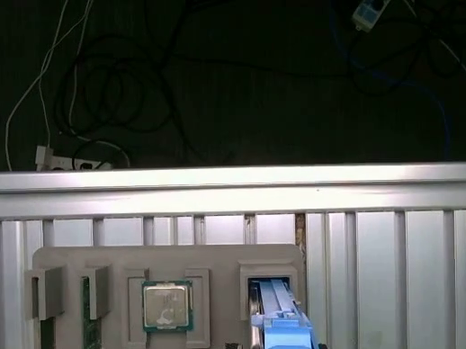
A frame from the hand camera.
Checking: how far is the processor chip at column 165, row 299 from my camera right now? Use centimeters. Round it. approximately 26 centimeters
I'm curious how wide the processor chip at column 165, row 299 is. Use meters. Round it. approximately 0.03 meters
